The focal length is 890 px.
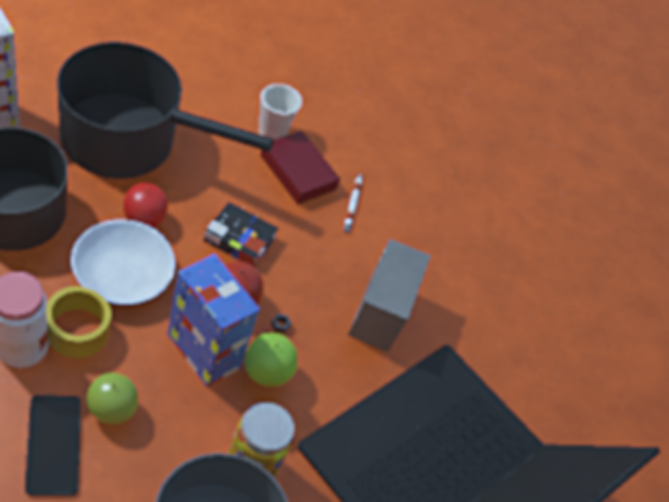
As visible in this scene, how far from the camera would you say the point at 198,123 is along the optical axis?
1.395 meters

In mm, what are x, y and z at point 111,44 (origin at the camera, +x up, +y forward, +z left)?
(342, 1466, 366)

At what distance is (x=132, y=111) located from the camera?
153.5 cm

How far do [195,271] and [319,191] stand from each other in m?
0.391

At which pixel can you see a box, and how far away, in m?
[212,320], 1.146 m

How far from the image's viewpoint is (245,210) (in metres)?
1.434

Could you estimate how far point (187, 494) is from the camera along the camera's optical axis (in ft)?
3.757

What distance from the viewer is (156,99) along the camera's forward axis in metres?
1.537

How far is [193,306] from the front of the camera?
3.849ft

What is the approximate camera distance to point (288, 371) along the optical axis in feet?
4.079

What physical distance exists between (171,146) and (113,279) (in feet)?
0.926

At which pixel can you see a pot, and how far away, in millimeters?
[128, 101], 1548 millimeters

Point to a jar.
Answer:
(263,437)

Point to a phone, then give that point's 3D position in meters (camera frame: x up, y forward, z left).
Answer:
[54,445], at (-0.259, 1.132, 0.372)

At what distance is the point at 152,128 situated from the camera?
4.528 feet

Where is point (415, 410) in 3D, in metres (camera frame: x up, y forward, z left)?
(-0.232, 1.305, -0.117)
